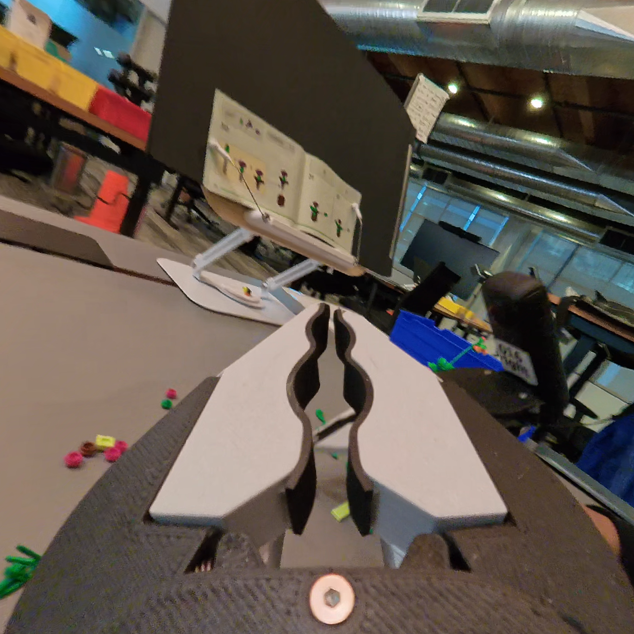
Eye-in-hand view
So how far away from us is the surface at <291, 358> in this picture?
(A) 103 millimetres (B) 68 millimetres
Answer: (A)
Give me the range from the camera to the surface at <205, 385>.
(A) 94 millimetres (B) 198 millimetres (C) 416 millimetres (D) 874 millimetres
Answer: (A)
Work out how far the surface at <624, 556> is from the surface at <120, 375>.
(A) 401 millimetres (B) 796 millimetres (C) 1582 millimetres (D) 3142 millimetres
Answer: (A)
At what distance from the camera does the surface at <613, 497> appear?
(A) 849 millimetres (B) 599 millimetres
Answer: (B)
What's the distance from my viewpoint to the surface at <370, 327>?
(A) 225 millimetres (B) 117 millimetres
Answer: (B)
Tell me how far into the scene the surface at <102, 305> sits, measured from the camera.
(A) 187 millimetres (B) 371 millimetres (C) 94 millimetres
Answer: (B)
